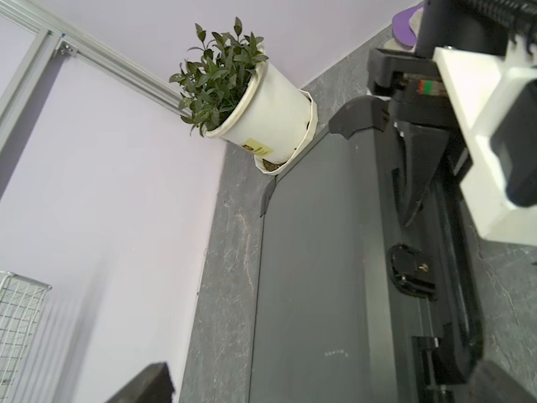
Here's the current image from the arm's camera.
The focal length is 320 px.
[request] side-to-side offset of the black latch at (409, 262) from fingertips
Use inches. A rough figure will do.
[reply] Taken left-right from the claw, the black latch at (409, 262) is located 2 in to the right.
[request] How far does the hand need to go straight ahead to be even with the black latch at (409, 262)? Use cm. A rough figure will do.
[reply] Counting only the direction the gripper points, the black latch at (409, 262) is ahead of the jaw tips by 9 cm.
